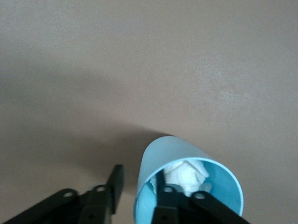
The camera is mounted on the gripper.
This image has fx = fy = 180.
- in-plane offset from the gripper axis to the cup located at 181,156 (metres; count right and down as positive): (0.03, -0.03)
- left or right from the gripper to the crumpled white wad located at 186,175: right
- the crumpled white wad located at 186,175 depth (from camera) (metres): 0.16
